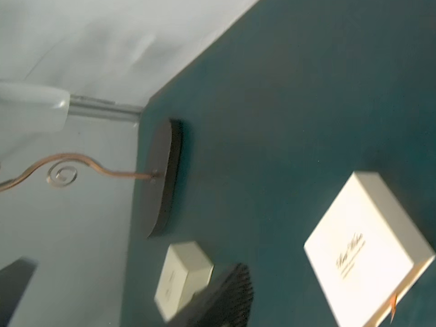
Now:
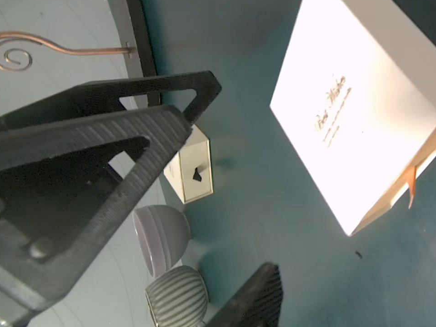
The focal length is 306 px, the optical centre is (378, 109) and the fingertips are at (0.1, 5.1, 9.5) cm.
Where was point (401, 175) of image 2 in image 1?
[387, 299]
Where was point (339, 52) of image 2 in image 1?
[361, 220]
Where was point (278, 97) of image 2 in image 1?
[311, 239]
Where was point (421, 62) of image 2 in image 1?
[405, 231]
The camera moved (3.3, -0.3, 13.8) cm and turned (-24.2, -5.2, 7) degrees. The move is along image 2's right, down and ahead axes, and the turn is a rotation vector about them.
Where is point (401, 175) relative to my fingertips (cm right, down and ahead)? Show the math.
Same point in image 1: (387, 299)
Lens distortion: small, but non-square pixels can throw off triangulation
Depth ≈ 13.6 cm
Right of the camera ≈ 1.0 cm
Down from the camera ≈ 2.7 cm
From the fingertips = (right, down, depth) − fingertips = (1.0, 2.7, 13.6) − (0.1, 5.1, 9.5) = (0.9, -2.4, 4.1) cm
Between the fingers? no
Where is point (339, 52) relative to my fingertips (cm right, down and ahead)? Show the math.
Same point in image 1: (361, 220)
Lens distortion: small
Corrected for the turn = (361, 220) rotated by (24.2, 5.2, -7) degrees = (394, 86)
Disparity in x = 394 − 339 = 55 px
Pixels from centre = 394 − 378 = 16 px
Depth = (focal length × move right − pixels from centre × move ahead) / disparity = (306 × 3.3 − 16 × 13.8) / 55 = (1009.8 − 220.8) / 55 = 789 / 55 = 14.3 cm
Right of the camera ≈ -1.8 cm
Down from the camera ≈ -2.5 cm
From the fingertips = (right, down, depth) − fingertips = (-1.8, -2.5, 14.3) − (0.1, 5.1, 9.5) = (-1.9, -7.6, 4.8) cm
Between the fingers? no
